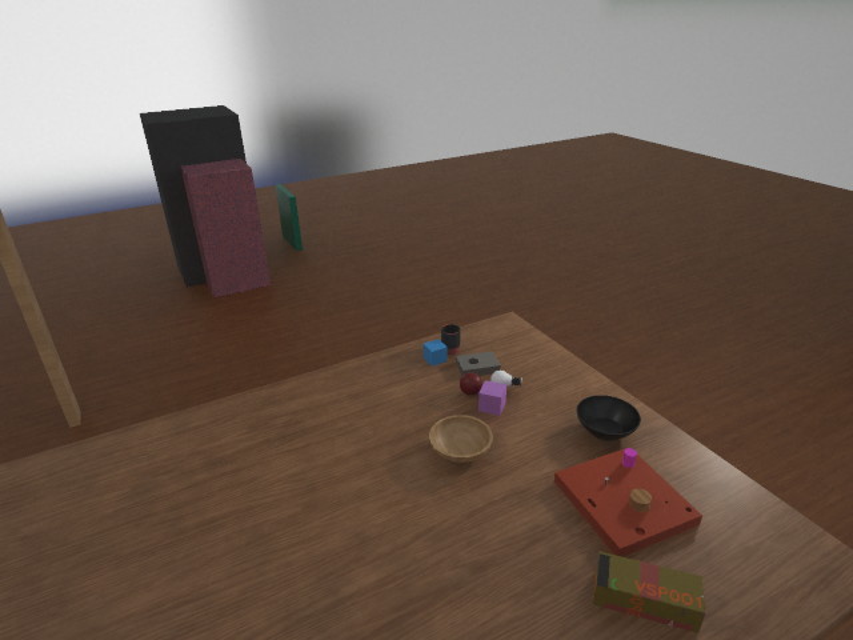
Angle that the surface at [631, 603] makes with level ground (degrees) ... 90
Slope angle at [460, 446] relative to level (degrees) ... 1
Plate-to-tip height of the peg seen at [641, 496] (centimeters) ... 1.6
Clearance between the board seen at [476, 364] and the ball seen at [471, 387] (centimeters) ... 2.8
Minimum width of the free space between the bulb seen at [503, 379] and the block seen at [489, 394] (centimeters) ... 2.3
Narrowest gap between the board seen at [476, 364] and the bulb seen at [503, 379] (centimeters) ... 2.7
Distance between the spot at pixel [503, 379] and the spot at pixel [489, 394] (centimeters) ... 6.4
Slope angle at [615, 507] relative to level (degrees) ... 0
